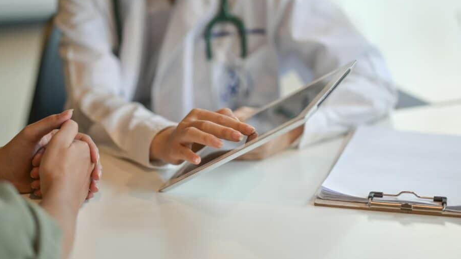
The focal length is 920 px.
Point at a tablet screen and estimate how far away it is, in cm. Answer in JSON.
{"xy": [263, 122], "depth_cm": 107.2}
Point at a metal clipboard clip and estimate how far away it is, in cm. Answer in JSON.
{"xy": [405, 205], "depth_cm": 93.7}
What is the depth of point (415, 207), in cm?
93.4
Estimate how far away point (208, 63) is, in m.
1.40
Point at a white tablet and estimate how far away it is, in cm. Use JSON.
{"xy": [265, 126], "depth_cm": 105.1}
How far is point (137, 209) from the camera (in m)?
0.98
